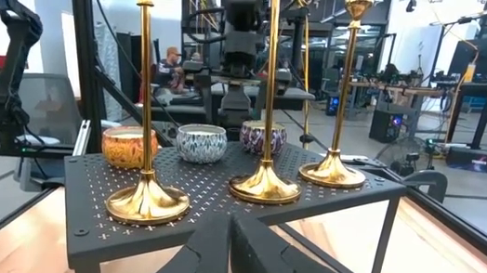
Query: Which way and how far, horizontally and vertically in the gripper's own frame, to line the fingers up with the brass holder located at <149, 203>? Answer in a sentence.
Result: Aligning the claw with the brass holder located at <149, 203> in the gripper frame takes 50 mm to the left and 49 mm down.
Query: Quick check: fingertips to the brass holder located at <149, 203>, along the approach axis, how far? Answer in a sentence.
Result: Moving straight along its axis, the tool tip reaches the level of the brass holder located at <149, 203> after 108 mm.
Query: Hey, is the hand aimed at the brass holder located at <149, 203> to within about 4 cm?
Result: no
